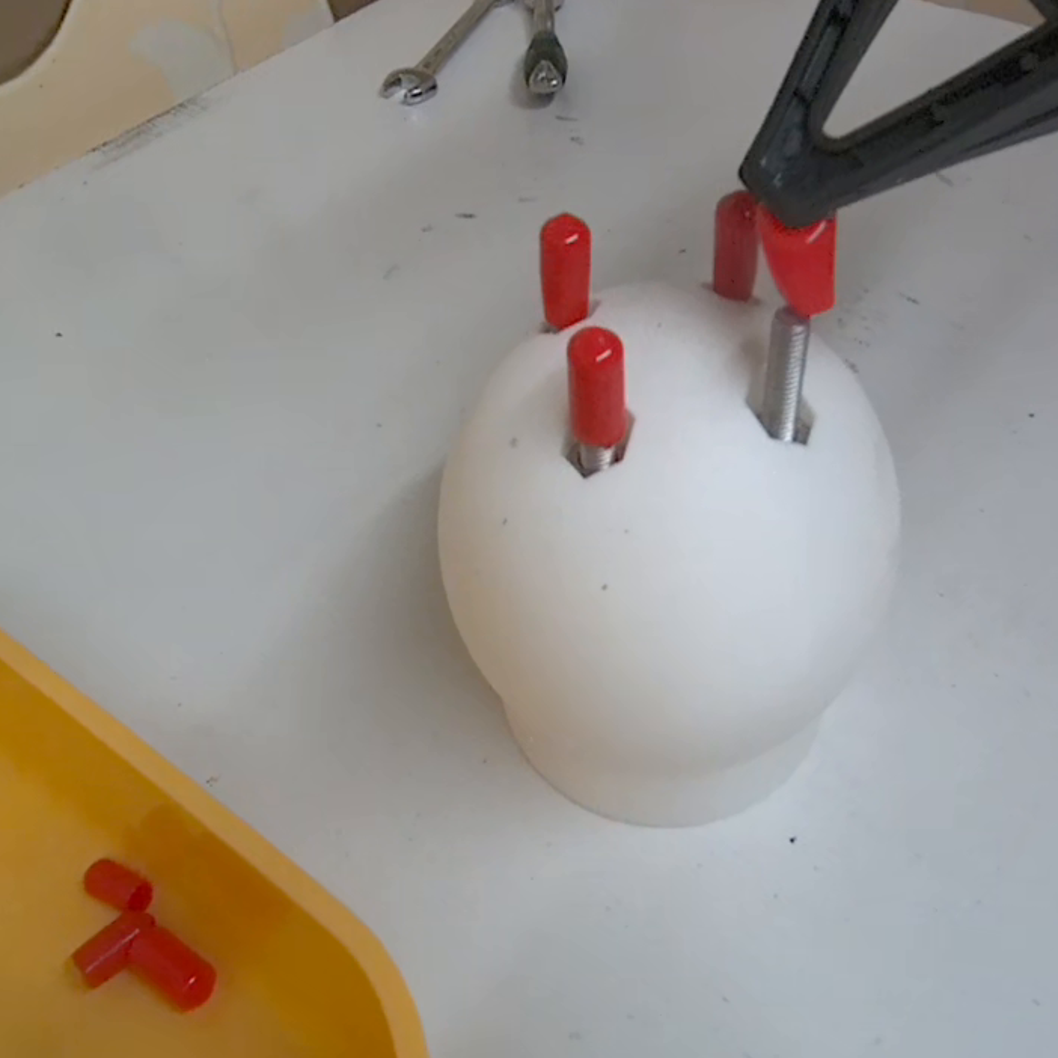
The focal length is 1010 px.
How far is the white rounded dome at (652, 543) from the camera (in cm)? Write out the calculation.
Real size: about 10.4 cm
Endpoints: (459, 436), (857, 657)
Size in pixels = sqrt((857 - 459)^2 + (657 - 436)^2) = 455 px
Depth = focal length * real size / size in pixels = 1010 * 10.4 / 455 = 23.1 cm
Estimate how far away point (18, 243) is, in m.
0.49
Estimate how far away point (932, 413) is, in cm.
37.7
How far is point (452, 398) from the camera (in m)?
0.40
